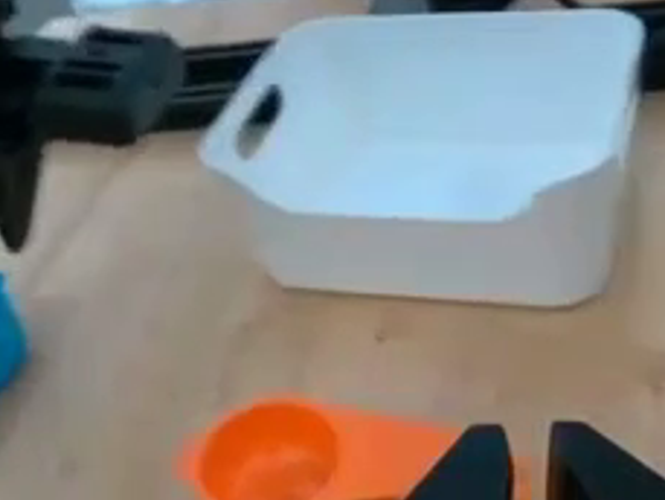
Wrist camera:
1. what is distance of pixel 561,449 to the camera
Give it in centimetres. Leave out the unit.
9.5
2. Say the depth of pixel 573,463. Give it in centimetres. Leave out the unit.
9.0
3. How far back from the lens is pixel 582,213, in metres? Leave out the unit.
0.395
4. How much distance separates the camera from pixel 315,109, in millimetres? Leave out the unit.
535
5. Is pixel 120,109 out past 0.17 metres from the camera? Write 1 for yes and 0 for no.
1
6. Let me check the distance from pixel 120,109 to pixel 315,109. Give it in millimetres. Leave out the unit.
217
